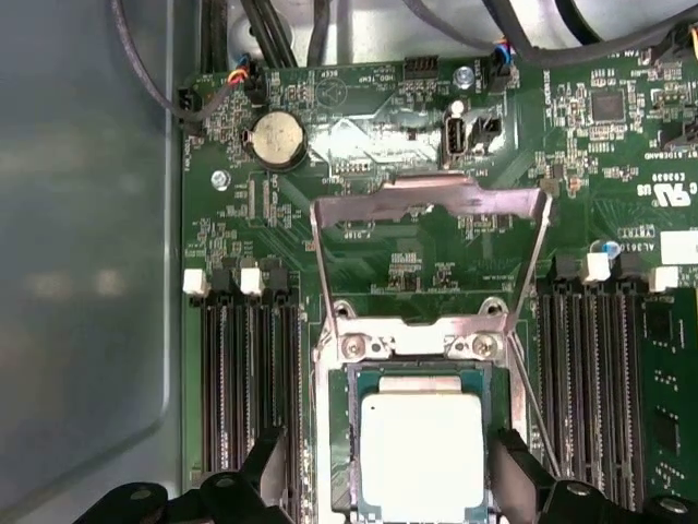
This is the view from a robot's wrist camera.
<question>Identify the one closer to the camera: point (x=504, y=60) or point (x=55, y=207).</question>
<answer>That's point (x=55, y=207).</answer>
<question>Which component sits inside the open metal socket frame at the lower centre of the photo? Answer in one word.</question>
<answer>CPU</answer>
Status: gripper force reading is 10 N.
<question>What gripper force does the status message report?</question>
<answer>The reported gripper force is 10 N.</answer>
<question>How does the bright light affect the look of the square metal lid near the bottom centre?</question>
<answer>It is overexposed and looks almost pure white.</answer>
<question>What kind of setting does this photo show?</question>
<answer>It shows the inside of a metal computer or server case with a green circuit board.</answer>
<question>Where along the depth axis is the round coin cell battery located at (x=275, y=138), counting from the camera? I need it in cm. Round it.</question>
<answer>About 16 centimeters from the camera.</answer>
